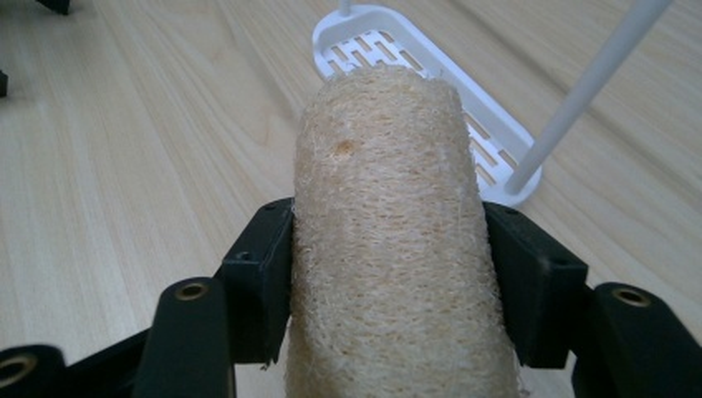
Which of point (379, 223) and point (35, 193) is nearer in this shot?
point (379, 223)

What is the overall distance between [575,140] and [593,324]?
0.177 metres

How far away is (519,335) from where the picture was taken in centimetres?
7.4

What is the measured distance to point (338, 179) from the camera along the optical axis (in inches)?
3.26

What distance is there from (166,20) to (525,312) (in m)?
0.289

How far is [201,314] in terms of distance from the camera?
0.198 feet

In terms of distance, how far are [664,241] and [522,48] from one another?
145 mm

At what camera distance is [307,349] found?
0.247 feet

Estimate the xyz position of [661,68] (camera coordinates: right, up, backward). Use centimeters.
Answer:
(20.5, 8.6, -23.5)

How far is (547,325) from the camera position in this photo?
68mm

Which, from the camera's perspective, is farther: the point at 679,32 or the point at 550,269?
the point at 679,32

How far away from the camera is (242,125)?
0.209 metres

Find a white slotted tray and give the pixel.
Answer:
(487, 141)

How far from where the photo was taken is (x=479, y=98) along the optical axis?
0.668 feet

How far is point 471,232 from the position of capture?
0.263 feet

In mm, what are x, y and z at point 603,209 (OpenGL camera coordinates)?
(132, -5, -185)

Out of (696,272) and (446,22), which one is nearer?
(696,272)

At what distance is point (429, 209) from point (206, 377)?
0.170 ft

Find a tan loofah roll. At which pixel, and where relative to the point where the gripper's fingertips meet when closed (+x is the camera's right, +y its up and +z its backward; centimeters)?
[389, 224], offset (-0.1, 0.3, 3.7)

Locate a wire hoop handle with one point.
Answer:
(586, 78)
